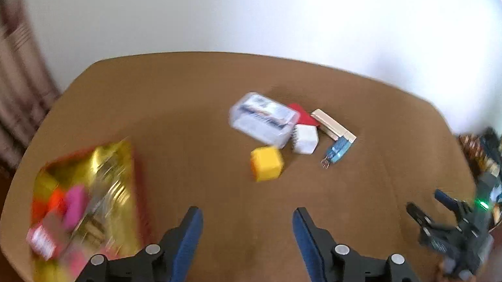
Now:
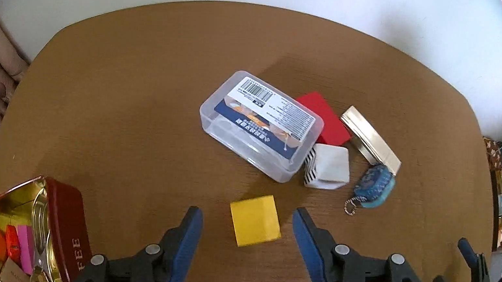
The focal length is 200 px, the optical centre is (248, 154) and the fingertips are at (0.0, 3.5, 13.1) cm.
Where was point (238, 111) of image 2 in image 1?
[251, 110]
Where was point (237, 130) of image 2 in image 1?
[251, 118]
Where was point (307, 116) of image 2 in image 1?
[289, 111]
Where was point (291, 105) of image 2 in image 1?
[281, 106]
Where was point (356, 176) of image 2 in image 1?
[326, 146]
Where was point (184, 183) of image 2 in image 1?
[220, 150]
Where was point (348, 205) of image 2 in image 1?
[323, 162]
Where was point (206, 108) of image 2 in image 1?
[232, 109]
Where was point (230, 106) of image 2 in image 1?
[246, 108]
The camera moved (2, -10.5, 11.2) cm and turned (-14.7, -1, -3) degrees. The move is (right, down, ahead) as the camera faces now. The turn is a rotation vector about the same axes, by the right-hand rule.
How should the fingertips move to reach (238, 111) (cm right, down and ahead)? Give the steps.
Same point in image 1: (251, 110)
Lens distortion: small
Corrected for the turn = (251, 110) rotated by (14.7, 1, 3) degrees = (259, 52)
Shift in y = 52 - 111 = -59 px
Pixels from centre = 52 - 154 = -102 px
Depth = (focal length · move down - pixels from centre · move ahead) / shift = (200 · (-10.5) - (-102) · 11.2) / (-59) = (-2100 - (-1142.4)) / (-59) = -957.6 / (-59) = 16.2 cm
Right of the camera = (x - centre x) · depth / focal length = (238 - 248) · 16.2 / 200 = -0.8 cm
Down from the camera = (y - centre y) · depth / focal length = (111 - 154) · 16.2 / 200 = -3.5 cm
From the fingertips = (right, down, depth) - fingertips = (-0.8, -3.5, 16.2) - (0.0, 3.5, 13.1) = (-0.8, -7.0, 3.1) cm
Between the fingers? no
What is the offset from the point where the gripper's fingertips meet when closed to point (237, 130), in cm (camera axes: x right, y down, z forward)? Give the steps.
Same point in image 1: (251, 118)
Lens distortion: small
Corrected for the turn = (251, 118) rotated by (14.7, 1, 3) degrees = (258, 61)
Shift in y = 61 - 130 = -69 px
Pixels from centre = 61 - 154 = -93 px
Depth = (focal length · move down - pixels from centre · move ahead) / shift = (200 · (-10.5) - (-93) · 11.2) / (-69) = (-2100 - (-1041.6)) / (-69) = -1058.4 / (-69) = 15.3 cm
Right of the camera = (x - centre x) · depth / focal length = (237 - 248) · 15.3 / 200 = -0.8 cm
Down from the camera = (y - centre y) · depth / focal length = (130 - 154) · 15.3 / 200 = -1.8 cm
From the fingertips = (right, down, depth) - fingertips = (-0.8, -1.8, 15.3) - (0.0, 3.5, 13.1) = (-0.8, -5.3, 2.2) cm
Between the fingers? no
